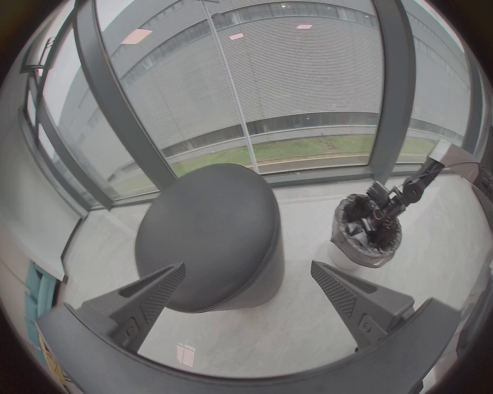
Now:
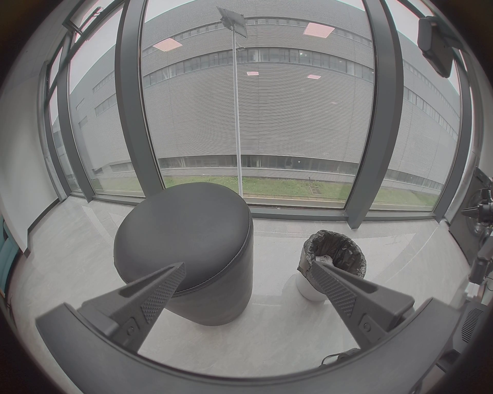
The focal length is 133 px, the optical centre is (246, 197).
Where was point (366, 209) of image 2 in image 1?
[391, 163]
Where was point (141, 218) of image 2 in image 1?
[155, 221]
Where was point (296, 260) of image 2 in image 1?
[326, 228]
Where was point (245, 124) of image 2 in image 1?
[243, 90]
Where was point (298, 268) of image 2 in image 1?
[331, 240]
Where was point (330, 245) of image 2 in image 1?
[362, 210]
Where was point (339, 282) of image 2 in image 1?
on the gripper
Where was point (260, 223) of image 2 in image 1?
[281, 192]
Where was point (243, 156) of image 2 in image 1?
[248, 124]
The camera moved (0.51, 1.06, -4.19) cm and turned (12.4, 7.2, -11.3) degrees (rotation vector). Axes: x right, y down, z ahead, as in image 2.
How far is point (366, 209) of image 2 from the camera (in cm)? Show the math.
Same point in image 1: (391, 163)
Lens distortion: too large to triangulate
Depth ~ 66.0 cm
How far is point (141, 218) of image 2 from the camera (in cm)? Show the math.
Same point in image 1: (155, 221)
Lens distortion: too large to triangulate
Depth ~ 25.0 cm
